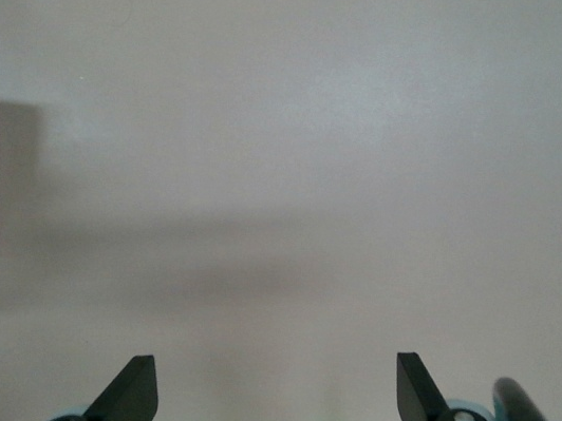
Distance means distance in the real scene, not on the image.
| distance the spot at pixel <194, 89> to the spot at pixel <495, 14> | 47 centimeters. |
| 3D distance between the spot at pixel <118, 99> and the spot at pixel <262, 74> | 23 centimeters. |
| measured distance the spot at pixel <521, 306> to the spot at pixel <454, 345> | 13 centimeters. |
| camera depth of the spot at pixel <495, 14> | 59 centimeters. |
| the spot at pixel <500, 117> distance from lens | 61 centimeters. |
| depth to the spot at pixel <118, 99> | 65 centimeters. |
| the spot at pixel <194, 89> depth from viewpoint | 64 centimeters. |
